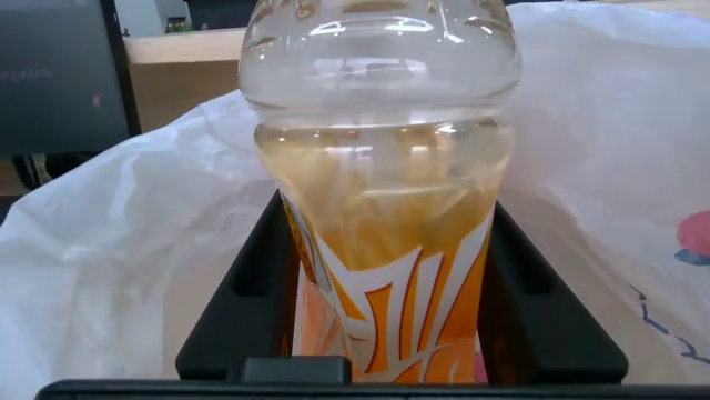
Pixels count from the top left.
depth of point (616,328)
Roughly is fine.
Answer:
19 centimeters
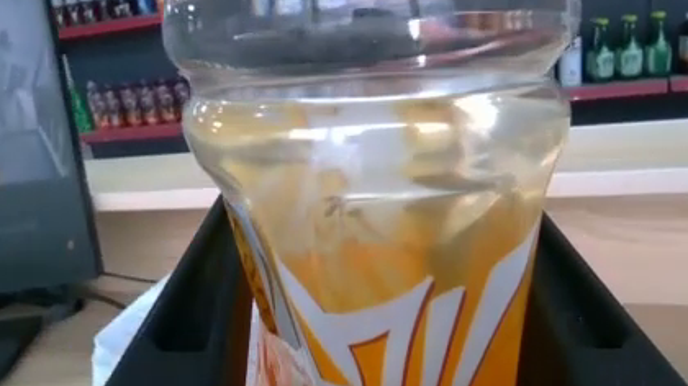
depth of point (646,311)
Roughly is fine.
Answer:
53 centimeters
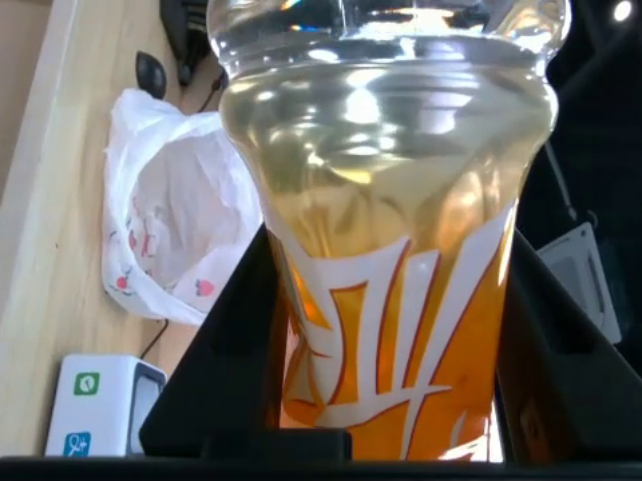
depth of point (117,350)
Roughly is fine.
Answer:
56 centimeters
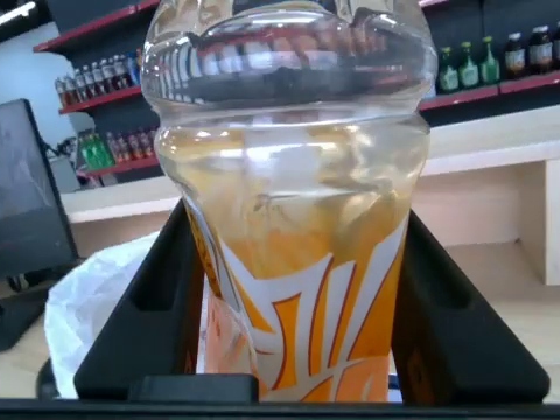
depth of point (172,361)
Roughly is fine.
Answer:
7 centimeters
